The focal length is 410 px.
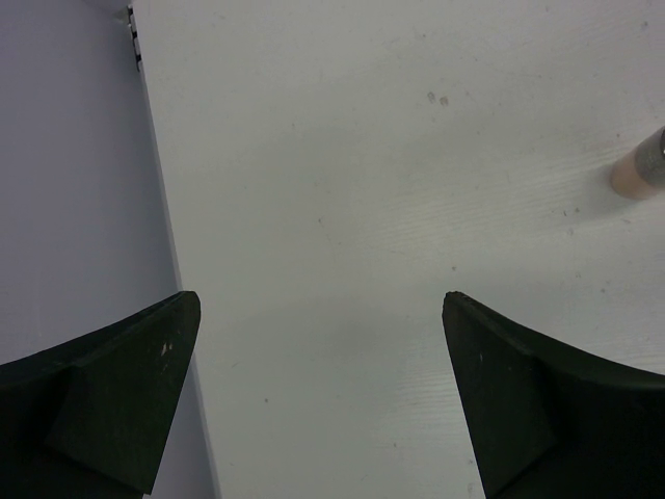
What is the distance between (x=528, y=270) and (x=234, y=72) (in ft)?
1.07

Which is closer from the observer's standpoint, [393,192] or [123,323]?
[123,323]

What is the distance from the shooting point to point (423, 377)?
1.088ft

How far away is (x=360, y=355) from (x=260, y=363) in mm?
107

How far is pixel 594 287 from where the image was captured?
280 mm

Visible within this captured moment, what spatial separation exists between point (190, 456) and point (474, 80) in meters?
0.46

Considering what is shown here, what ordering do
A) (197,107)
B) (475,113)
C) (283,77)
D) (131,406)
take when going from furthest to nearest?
(197,107)
(283,77)
(475,113)
(131,406)

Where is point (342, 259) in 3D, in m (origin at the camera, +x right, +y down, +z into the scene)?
(0.006, 0.004, 0.359)

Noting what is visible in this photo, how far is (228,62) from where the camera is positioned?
15.88 inches

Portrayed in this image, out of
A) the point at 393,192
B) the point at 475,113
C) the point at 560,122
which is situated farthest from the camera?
the point at 393,192

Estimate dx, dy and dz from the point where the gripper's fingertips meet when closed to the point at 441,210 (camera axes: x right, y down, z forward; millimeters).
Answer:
(90, -52, 172)

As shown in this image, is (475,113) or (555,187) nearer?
(555,187)

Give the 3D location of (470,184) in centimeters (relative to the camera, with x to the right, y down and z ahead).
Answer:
(10.4, -5.4, 31.2)

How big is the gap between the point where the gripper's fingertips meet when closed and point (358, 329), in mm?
212

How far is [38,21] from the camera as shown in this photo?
0.40 metres

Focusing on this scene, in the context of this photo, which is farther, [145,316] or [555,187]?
[555,187]

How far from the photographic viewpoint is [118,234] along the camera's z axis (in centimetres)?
42.9

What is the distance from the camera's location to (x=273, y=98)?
1.253 feet

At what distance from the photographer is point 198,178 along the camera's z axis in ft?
1.39

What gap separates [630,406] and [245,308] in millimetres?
374

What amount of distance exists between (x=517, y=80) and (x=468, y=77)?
0.04m

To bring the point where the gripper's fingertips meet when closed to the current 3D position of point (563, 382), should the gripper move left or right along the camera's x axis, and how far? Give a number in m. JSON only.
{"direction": "right", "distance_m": 0.047}

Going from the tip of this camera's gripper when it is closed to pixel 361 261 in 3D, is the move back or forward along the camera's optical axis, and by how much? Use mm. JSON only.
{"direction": "forward", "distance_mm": 202}

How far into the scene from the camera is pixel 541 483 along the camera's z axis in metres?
0.08

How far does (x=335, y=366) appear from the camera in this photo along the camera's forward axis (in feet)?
1.20

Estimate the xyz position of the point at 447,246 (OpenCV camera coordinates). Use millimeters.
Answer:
(88, -6, 320)

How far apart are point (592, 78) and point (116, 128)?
45.7 cm
